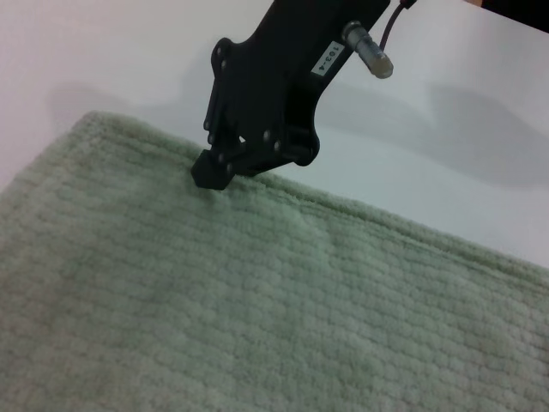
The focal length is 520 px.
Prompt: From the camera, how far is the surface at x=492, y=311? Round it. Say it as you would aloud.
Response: Thirty centimetres

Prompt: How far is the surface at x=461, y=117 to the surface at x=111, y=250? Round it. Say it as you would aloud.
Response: Thirty-two centimetres

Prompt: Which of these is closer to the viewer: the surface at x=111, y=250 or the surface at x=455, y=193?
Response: The surface at x=111, y=250

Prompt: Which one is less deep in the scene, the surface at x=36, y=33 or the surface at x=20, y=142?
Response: The surface at x=20, y=142

